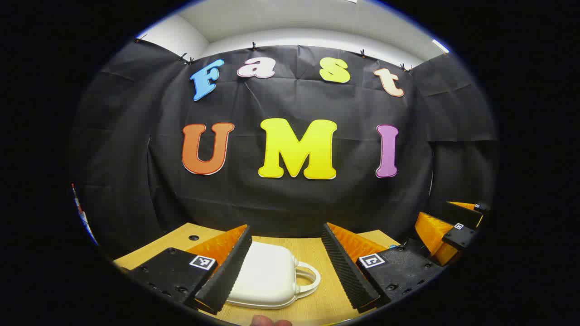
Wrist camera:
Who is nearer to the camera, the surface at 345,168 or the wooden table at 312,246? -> the wooden table at 312,246
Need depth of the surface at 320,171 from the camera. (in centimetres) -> 63.0 cm
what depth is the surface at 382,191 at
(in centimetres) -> 64.2 cm
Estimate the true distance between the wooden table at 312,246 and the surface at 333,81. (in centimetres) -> 94.9 cm
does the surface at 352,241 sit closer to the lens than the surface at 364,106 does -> yep
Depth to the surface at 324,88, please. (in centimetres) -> 64.3 cm
